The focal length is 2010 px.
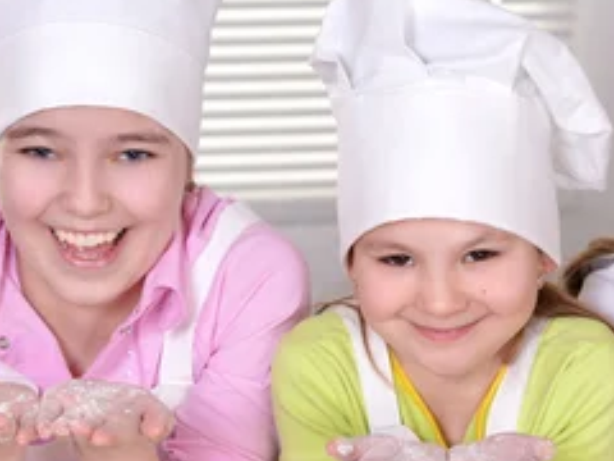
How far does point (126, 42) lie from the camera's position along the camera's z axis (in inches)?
67.9

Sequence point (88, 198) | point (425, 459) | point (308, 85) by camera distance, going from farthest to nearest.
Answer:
point (308, 85) > point (88, 198) > point (425, 459)

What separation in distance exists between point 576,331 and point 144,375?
0.40 meters

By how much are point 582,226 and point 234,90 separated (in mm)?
569

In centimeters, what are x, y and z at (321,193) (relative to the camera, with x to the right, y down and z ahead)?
(2, -6, 310)

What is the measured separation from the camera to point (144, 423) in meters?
1.51

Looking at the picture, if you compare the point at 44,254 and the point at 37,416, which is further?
the point at 44,254

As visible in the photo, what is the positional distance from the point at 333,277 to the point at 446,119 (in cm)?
145

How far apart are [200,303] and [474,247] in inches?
11.6

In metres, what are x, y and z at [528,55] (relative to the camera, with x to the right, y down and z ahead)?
(0.18, -0.14, 1.62)

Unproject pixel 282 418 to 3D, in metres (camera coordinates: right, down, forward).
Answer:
(-0.02, 0.15, 1.66)

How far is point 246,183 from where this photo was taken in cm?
310

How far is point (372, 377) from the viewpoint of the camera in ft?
5.48

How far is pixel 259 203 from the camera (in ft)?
10.2

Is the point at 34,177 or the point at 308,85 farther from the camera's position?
the point at 308,85

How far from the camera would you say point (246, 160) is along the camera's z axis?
3105mm

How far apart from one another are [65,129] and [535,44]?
416 mm

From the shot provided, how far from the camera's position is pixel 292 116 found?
3.10 m

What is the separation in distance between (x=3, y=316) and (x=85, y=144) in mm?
194

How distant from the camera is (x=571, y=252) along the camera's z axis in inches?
121

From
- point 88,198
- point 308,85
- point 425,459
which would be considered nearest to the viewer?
point 425,459

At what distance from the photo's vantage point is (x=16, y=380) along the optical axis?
1814 millimetres
